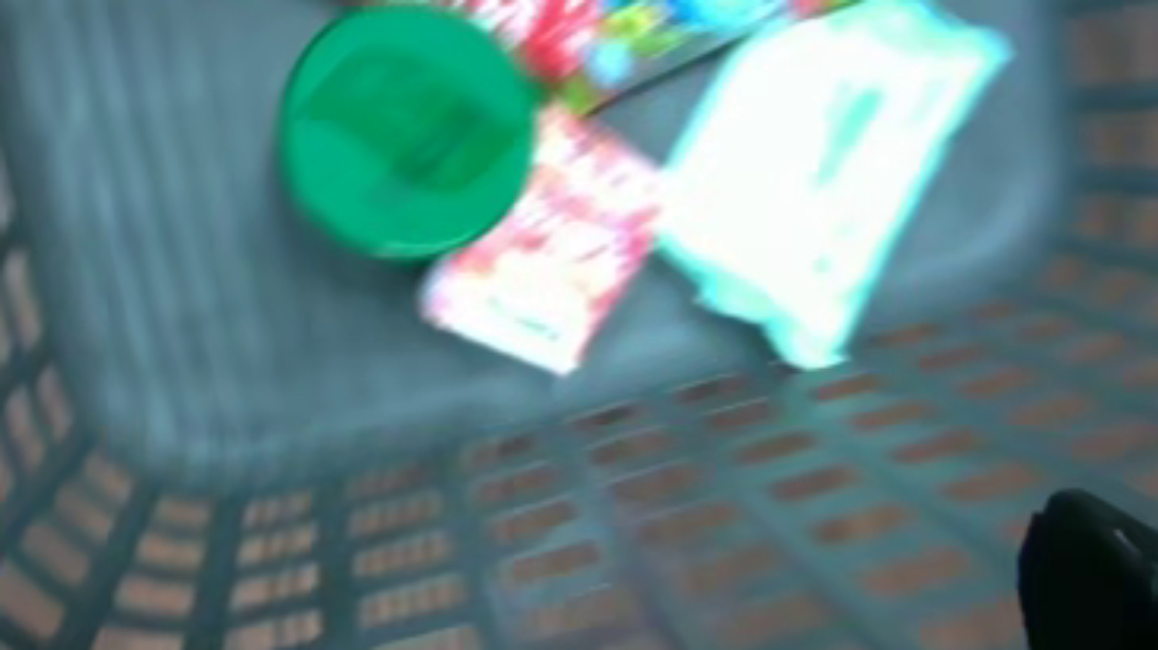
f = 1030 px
When the small red packet is moved to the white pack, does it go right or left in the photo?
=> right
Measured from the camera's view, what's the offset of the white pack near (x=832, y=185) from the green lid near (x=410, y=128) in left/right, up/down and forward/back?
=> right 5.1 inches; down 0.6 inches; forward 3.2 inches
Is the green lid narrow enough to fit between gripper fingers opened all the way to 3 inches?
=> yes
Does the green lid need to move down or up in the image so that it reaches the small red packet?
=> down
